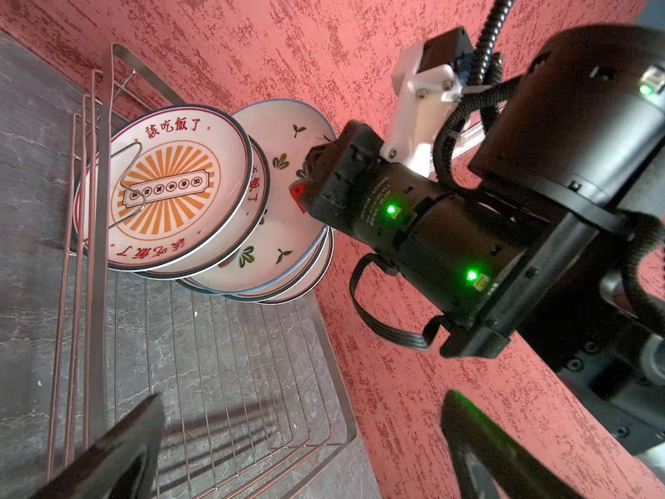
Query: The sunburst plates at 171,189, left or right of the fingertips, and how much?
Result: The arm's lateral step to align the jaws with the sunburst plates at 171,189 is 12.7 centimetres to the left.
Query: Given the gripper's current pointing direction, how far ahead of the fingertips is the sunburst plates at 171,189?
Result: The forward offset of the sunburst plates at 171,189 from the gripper's fingertips along the tool axis is 20.4 centimetres.
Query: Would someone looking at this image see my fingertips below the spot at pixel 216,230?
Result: Yes.
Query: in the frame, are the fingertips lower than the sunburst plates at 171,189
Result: Yes.
